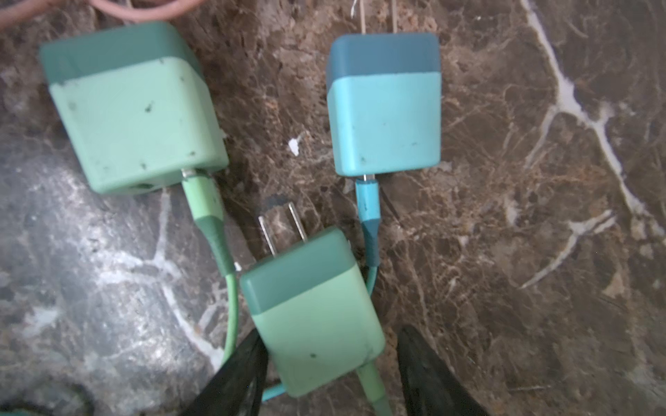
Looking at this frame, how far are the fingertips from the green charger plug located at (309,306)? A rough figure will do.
0.02 m

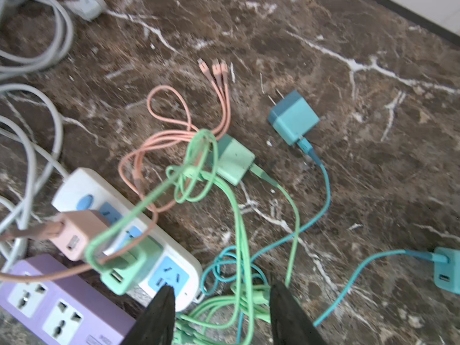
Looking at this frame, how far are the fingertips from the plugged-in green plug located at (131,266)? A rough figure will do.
0.11 m

